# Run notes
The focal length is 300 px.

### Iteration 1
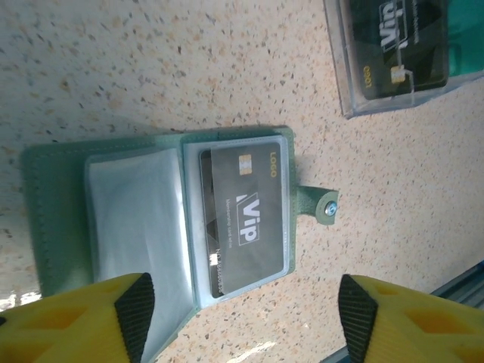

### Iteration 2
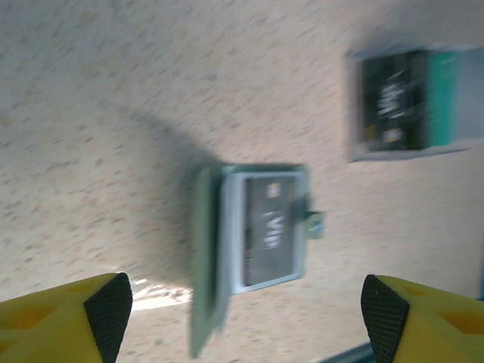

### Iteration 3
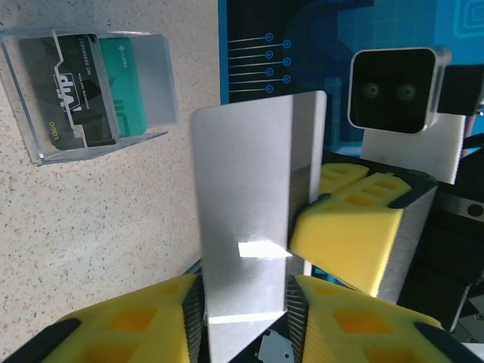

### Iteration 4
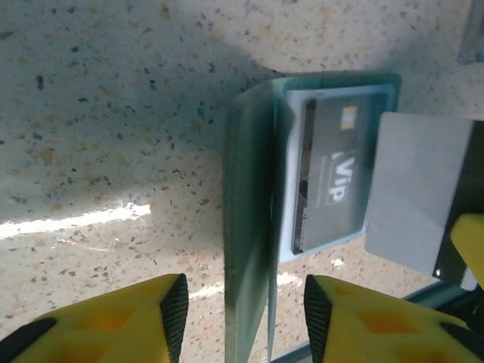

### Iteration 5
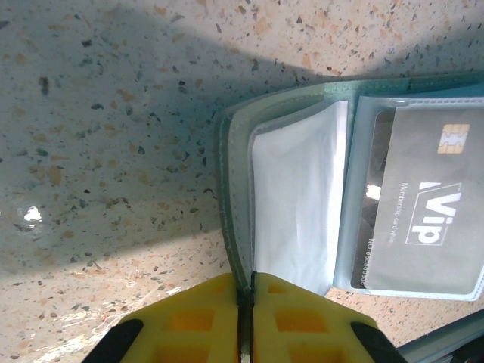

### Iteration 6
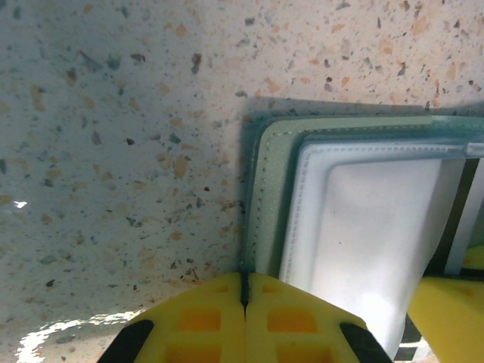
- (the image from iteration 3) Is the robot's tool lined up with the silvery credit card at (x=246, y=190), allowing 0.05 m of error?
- Yes
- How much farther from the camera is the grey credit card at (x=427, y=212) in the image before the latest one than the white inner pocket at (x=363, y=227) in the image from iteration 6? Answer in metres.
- 0.039 m
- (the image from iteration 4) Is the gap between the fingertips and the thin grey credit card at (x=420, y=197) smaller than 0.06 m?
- No
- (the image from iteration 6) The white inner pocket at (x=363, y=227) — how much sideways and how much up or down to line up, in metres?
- 0.036 m right; 0.019 m up
